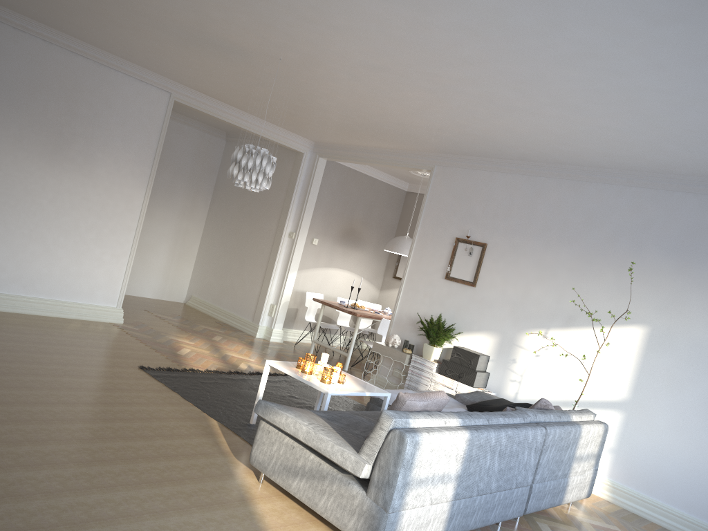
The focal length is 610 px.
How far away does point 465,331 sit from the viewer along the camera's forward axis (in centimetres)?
637

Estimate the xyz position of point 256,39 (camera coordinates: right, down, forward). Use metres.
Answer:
(-0.72, -1.73, 4.51)

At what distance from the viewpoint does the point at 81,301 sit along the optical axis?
668 cm

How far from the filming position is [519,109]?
14.7ft

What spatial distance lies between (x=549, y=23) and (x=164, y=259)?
24.8 ft

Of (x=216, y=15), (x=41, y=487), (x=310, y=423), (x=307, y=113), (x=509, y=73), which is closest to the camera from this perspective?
(x=41, y=487)

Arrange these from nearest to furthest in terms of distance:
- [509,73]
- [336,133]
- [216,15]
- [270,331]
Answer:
1. [509,73]
2. [216,15]
3. [336,133]
4. [270,331]

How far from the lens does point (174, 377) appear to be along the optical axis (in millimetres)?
5364

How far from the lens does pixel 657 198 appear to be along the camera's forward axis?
529 centimetres

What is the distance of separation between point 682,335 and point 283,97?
4237mm

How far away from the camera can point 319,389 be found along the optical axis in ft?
13.9

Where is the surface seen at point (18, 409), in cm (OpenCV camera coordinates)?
(-206, 82, 375)

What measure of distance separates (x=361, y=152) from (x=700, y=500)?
204 inches

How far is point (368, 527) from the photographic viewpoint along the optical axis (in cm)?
295

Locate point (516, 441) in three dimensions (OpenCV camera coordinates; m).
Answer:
(0.97, 0.99, 3.67)

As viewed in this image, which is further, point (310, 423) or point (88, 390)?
point (88, 390)

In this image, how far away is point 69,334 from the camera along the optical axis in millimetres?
5905

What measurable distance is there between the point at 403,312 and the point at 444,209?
1237 mm

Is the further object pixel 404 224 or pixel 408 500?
pixel 404 224

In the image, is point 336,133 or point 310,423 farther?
point 336,133

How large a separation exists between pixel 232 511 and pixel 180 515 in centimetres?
29

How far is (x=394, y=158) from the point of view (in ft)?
24.3

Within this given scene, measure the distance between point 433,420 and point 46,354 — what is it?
11.4 feet
